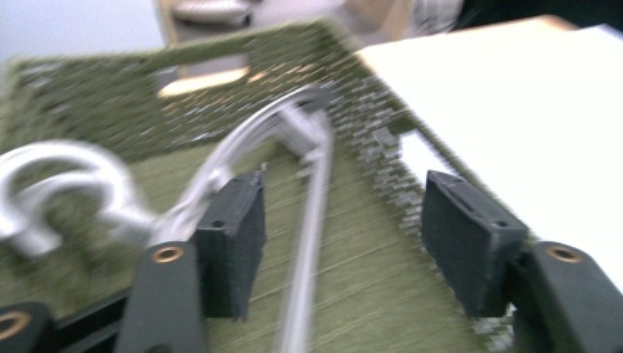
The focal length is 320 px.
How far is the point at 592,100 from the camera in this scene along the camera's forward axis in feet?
1.50

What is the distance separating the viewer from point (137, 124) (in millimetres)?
302

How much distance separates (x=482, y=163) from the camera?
0.36 metres

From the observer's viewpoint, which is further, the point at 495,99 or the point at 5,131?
the point at 495,99

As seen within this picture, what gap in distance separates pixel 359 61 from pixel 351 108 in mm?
49

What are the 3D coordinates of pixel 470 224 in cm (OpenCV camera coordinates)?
(3.7, 1.1, 7.4)

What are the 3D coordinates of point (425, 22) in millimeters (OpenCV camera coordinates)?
(643, -873, 1800)

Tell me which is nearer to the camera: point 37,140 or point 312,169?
point 37,140

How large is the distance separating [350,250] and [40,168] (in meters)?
0.24

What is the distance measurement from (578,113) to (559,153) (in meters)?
0.10

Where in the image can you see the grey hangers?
(309,221)

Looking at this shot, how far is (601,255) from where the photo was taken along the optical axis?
11.56 inches

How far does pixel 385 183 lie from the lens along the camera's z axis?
0.28 m

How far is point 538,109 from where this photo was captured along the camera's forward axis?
43.4cm

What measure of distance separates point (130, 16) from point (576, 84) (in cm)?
130.9

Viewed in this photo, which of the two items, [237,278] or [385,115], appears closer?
[237,278]

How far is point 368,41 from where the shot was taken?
5.613ft

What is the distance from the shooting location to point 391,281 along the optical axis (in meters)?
0.26

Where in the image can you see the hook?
(80, 150)
